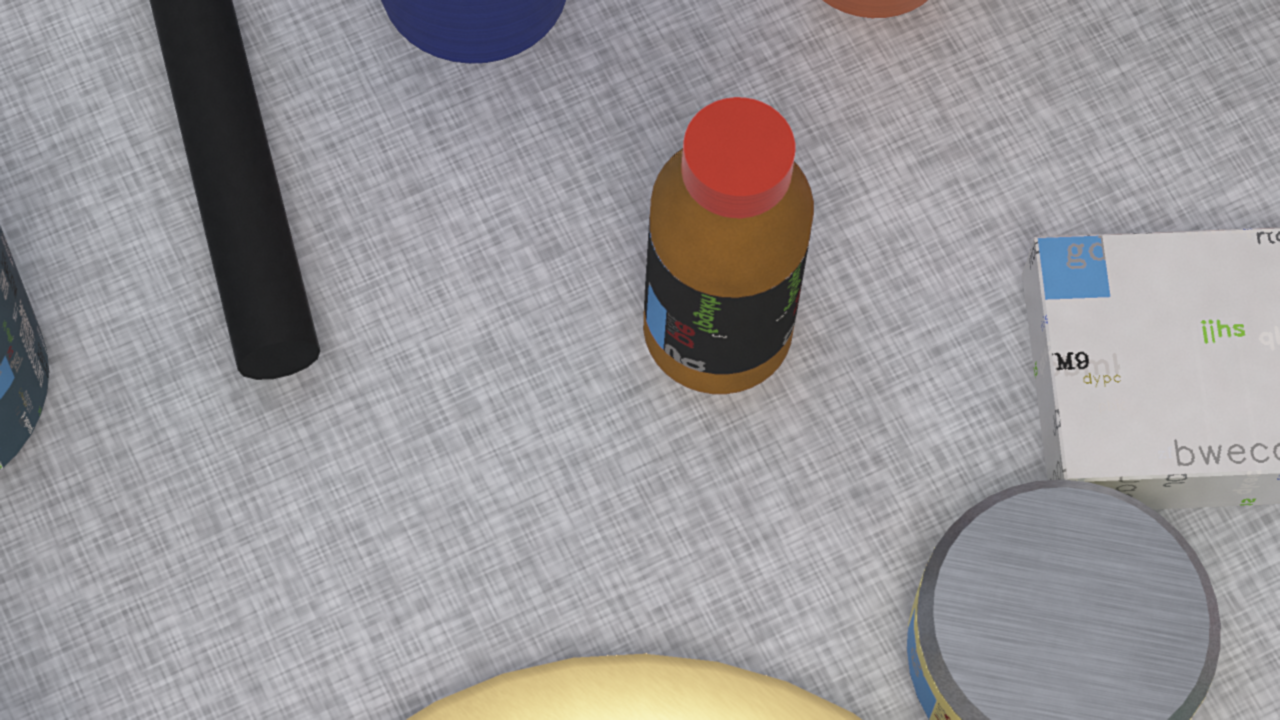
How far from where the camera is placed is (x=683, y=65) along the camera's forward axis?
3.010ft

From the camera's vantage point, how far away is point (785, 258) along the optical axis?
0.80 meters

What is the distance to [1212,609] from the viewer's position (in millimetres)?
812

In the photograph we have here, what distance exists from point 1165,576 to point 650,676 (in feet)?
0.48

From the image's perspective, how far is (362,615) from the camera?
0.84 metres

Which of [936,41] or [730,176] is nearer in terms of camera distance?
[730,176]

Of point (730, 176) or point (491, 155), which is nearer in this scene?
point (730, 176)

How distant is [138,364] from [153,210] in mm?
52

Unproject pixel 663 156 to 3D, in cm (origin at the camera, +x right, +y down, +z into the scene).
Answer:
(0.7, -6.3, 90.4)

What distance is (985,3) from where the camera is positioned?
0.93m

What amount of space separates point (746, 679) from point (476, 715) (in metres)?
0.08

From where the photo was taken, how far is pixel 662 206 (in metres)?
0.80

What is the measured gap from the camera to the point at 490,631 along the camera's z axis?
83.9 centimetres

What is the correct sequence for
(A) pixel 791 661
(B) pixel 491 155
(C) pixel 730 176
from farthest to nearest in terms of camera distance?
(B) pixel 491 155, (A) pixel 791 661, (C) pixel 730 176

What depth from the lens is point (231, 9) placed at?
90.0cm

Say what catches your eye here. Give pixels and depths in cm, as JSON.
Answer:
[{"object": "can", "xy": [1063, 611], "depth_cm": 80.9}]

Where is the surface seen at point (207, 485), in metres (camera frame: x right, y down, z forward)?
(-0.127, 0.037, 0.855)

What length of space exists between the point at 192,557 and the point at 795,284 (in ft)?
0.63
